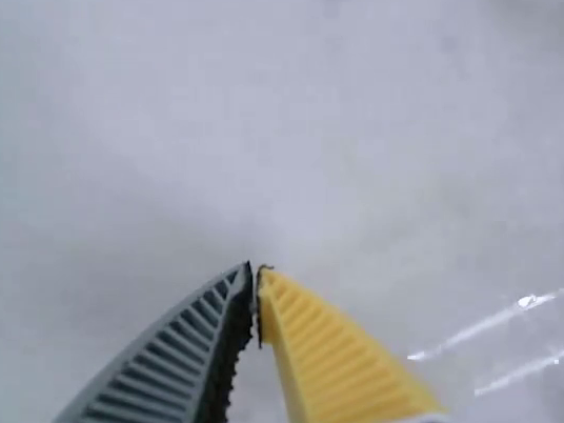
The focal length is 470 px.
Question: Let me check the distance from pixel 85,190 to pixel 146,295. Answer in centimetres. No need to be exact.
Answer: roughly 4 centimetres

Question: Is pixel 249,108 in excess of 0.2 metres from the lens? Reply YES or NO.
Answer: NO

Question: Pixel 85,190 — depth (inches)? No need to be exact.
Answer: Its depth is about 6 inches.

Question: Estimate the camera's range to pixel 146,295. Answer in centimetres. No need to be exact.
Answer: It's 16 centimetres away.

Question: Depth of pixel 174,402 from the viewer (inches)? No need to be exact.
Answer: Maybe 3 inches.

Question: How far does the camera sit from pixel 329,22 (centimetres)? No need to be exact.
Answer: 13 centimetres or so.

